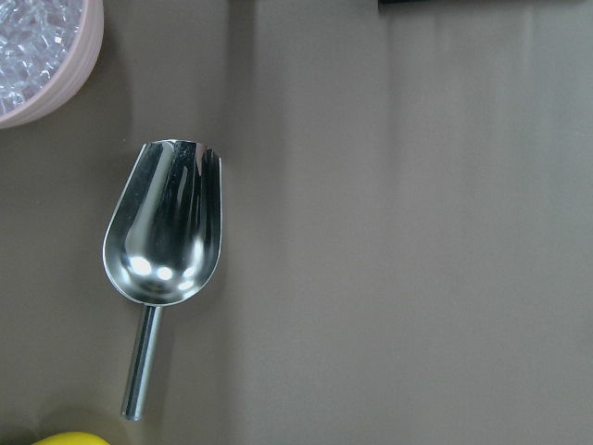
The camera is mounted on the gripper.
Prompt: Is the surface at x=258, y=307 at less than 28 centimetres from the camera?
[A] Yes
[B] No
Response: B

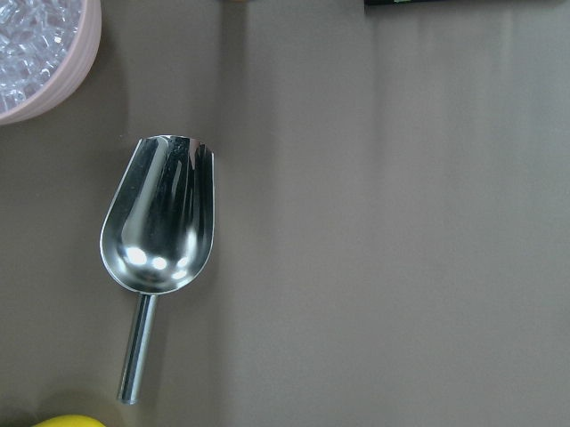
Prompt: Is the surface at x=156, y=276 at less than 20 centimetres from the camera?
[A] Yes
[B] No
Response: B

